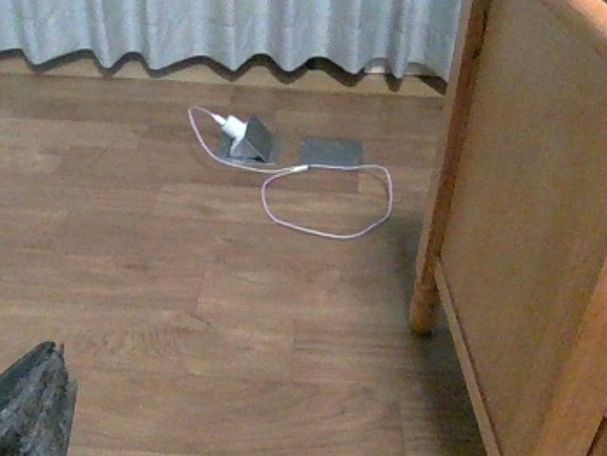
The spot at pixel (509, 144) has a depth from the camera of 573 mm.
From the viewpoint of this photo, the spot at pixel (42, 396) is 88 mm away.
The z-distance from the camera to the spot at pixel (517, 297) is 544 mm.
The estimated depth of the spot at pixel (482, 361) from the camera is 647 mm.
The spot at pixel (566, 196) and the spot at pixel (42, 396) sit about 405 mm from each other.
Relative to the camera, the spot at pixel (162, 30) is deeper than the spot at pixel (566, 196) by 1162 mm.
